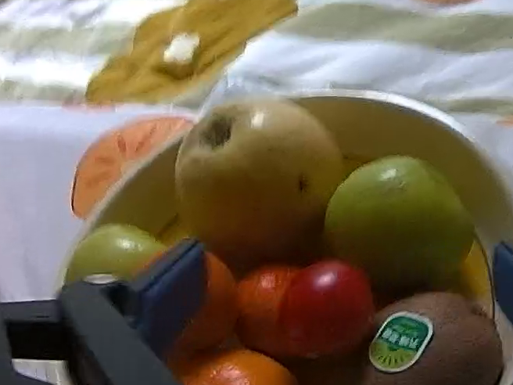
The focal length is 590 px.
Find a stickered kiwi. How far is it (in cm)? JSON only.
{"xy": [438, 347], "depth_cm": 16.6}
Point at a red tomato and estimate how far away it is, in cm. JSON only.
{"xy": [326, 307], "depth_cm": 17.2}
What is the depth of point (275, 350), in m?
0.179
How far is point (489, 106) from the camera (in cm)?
54.6
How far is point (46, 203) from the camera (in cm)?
31.8
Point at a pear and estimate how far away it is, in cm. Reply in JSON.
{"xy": [254, 178], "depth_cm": 21.5}
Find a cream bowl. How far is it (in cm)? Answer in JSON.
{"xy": [508, 194], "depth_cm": 21.2}
